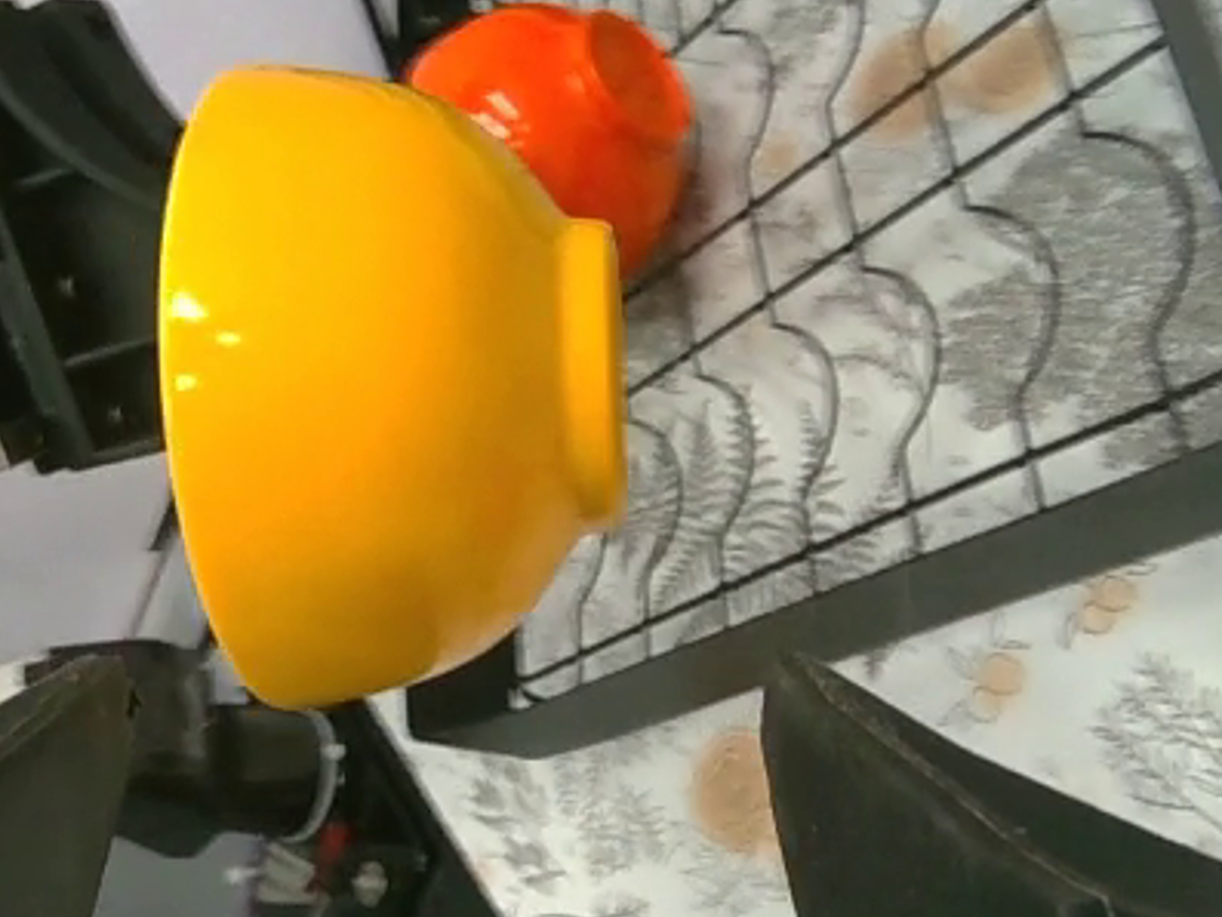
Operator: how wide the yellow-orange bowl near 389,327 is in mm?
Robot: 68
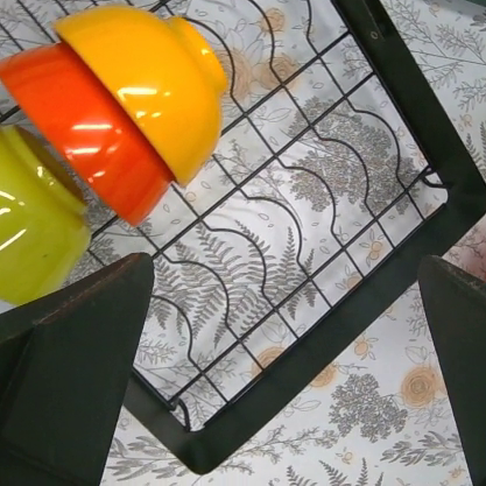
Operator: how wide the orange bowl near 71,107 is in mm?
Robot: 34
